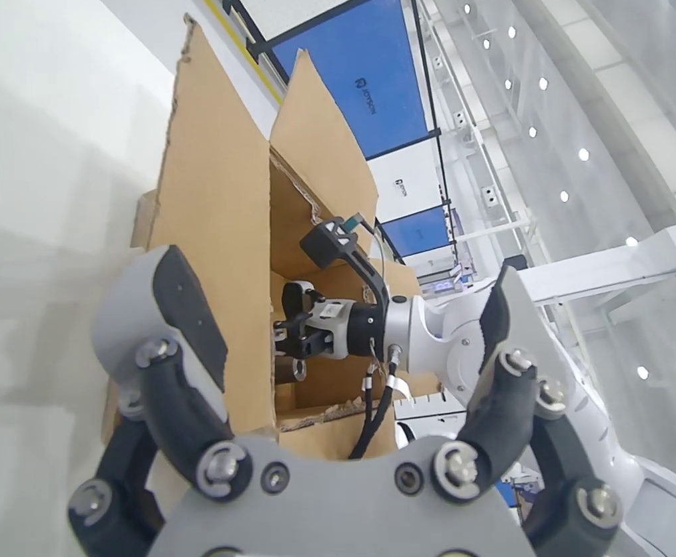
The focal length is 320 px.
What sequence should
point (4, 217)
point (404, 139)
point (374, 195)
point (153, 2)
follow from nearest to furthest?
point (4, 217) → point (374, 195) → point (153, 2) → point (404, 139)

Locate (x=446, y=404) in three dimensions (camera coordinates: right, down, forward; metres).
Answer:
(0.992, 1.151, 2.953)

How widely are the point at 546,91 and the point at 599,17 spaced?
144.4cm

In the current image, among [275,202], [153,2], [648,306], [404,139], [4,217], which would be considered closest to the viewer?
[4,217]

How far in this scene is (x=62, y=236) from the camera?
0.841 ft

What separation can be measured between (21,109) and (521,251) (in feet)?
24.40

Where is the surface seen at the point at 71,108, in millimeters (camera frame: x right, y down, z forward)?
(-252, -160, 278)

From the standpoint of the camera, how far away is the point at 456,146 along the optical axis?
6.33 m

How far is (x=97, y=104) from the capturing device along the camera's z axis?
0.30m

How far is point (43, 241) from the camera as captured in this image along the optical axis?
242 mm

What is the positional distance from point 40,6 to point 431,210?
4.31 metres

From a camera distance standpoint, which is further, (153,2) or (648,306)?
(648,306)

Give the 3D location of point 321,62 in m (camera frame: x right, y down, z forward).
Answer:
(-0.121, -1.608, 2.231)

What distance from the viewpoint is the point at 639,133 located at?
4.63 metres

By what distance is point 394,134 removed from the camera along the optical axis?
9.609ft

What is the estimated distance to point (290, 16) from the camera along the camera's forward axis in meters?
1.92

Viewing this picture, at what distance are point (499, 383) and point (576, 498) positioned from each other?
2.7 cm

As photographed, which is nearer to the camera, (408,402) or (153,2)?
(153,2)

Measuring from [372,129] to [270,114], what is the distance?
1075 millimetres

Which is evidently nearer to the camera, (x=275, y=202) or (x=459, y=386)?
(x=459, y=386)

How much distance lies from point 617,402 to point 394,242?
206.75 inches

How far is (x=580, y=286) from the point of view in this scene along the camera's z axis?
18.508ft

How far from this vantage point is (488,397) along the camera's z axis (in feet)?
0.26
